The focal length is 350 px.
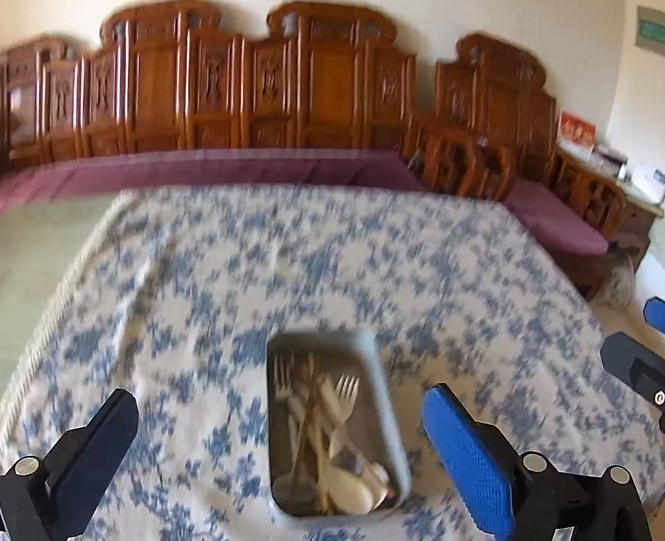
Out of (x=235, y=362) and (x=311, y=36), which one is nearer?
(x=235, y=362)

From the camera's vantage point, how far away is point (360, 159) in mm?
1328

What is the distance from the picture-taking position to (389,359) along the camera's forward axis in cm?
44.3

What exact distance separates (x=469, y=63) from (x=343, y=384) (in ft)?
5.013

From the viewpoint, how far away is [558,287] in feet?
2.080

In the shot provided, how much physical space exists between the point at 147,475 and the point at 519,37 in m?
1.998

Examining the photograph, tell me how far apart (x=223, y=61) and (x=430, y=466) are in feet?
4.690

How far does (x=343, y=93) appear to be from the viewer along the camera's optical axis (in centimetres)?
129.7

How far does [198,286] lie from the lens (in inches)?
19.84

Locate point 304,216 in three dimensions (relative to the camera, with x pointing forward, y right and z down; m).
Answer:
(0.705, -0.056, -0.108)

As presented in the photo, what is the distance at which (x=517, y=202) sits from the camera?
1.178 meters

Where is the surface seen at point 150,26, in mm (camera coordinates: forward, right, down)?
(1034, -681, -1006)

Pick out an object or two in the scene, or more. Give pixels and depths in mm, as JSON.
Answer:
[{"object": "blue floral tablecloth", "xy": [225, 290], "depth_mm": 504}, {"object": "grey metal tray", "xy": [385, 407], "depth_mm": 342}, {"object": "carved wooden bench", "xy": [225, 89], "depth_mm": 1221}]

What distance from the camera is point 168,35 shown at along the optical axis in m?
1.073

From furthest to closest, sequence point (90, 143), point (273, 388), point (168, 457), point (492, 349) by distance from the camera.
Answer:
point (90, 143) → point (492, 349) → point (273, 388) → point (168, 457)

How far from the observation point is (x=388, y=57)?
1255 mm

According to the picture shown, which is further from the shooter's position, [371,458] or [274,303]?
[274,303]

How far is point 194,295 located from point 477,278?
486 mm
